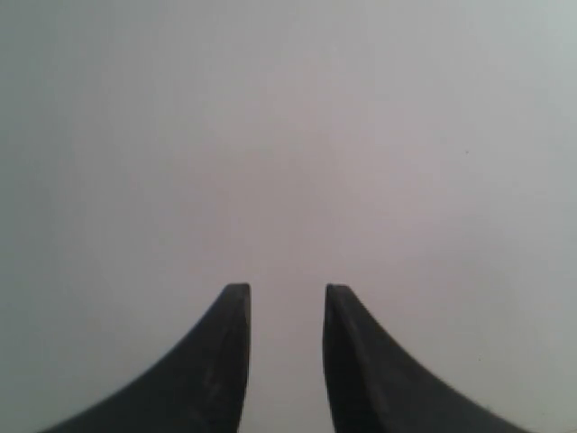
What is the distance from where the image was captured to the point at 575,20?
347 mm

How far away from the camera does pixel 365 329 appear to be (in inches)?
3.59

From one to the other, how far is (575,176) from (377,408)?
0.331 meters

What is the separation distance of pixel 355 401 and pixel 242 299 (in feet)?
0.120

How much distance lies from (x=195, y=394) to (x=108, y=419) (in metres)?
0.013

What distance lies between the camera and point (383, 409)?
0.211 feet

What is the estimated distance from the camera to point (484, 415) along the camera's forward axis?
0.210 feet

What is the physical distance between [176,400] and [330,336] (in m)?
0.047

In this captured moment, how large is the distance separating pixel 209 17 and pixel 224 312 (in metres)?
0.284

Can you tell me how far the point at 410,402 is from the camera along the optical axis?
0.067 m

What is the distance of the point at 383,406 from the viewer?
0.065 m

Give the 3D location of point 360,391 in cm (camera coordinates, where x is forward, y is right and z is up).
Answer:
(7.5, 1.2, -3.3)

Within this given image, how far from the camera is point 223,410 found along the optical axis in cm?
7.9

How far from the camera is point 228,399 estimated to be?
8.6 cm

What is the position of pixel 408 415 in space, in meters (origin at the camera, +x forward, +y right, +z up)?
(0.063, 0.017, -0.031)

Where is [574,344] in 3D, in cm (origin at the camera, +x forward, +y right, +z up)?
(31.2, 20.0, -10.3)

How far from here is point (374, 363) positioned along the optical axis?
0.258 feet
